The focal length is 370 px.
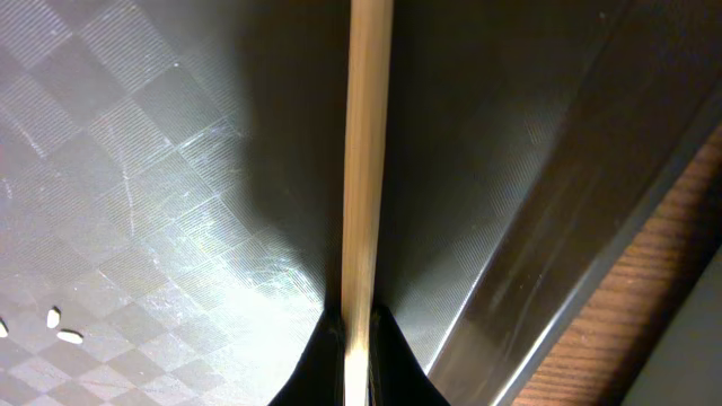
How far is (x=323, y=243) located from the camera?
0.09 meters

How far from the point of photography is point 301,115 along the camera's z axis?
71 millimetres

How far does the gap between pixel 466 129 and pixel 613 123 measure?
2.9cm

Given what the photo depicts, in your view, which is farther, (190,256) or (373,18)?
(190,256)

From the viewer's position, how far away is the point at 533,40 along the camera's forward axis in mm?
67

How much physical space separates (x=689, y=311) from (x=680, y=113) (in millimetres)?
63

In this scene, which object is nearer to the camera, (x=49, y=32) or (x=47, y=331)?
(x=49, y=32)

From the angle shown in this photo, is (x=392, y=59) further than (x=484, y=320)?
No

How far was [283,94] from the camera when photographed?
0.228 ft

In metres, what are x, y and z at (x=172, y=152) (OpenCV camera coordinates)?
(-0.038, -0.010, 0.074)

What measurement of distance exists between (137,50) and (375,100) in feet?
0.14

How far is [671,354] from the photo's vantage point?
0.10 meters

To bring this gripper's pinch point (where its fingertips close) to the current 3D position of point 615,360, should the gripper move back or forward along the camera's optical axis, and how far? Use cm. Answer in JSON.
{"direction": "forward", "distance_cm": 1.8}

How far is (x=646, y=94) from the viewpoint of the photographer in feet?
0.23

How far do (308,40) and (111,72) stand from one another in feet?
0.12

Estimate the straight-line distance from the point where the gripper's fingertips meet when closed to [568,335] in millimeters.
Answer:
64

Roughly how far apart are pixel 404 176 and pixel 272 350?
0.06 m

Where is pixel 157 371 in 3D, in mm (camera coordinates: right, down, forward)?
(-58, 49, 105)

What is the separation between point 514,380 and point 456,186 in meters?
0.07

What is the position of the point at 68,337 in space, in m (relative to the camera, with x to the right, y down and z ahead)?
(-0.078, 0.037, 0.098)

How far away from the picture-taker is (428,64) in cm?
6.7

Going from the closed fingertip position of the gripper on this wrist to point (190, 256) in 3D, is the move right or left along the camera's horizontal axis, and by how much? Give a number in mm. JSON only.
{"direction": "left", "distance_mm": 39}

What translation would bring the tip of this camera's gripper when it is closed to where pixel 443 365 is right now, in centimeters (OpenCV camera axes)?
(2.5, 1.2, 1.0)

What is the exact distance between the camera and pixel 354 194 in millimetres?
76

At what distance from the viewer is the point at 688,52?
0.07 meters
